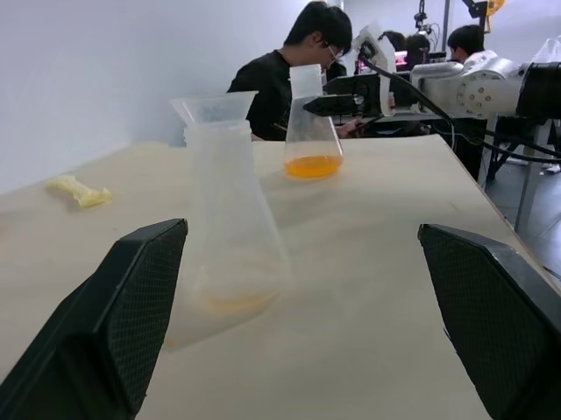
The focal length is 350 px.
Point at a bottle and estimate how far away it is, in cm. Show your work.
Location: (312, 148)
Edges: (313, 65), (313, 178)
Size in the image = 178 - 65 = 113 px
True size ≈ 15.8 cm
Depth = focal length * true size / size in the image = 350 * 15.8 / 113 = 48.9 cm
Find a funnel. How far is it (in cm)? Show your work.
Location: (229, 107)
Edges: (178, 113), (250, 105)
Size in the image = sqrt((250 - 178)^2 + (113 - 105)^2) = 72 px
True size ≈ 4.6 cm
Depth = focal length * true size / size in the image = 350 * 4.6 / 72 = 22.4 cm
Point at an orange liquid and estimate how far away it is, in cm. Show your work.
Location: (310, 166)
Edges: (285, 167), (338, 167)
Size in the image = 338 - 285 = 53 px
True size ≈ 8.0 cm
Depth = focal length * true size / size in the image = 350 * 8.0 / 53 = 52.8 cm
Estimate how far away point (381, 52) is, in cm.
42.8
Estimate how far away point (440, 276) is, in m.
0.089
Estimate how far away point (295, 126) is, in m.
0.472
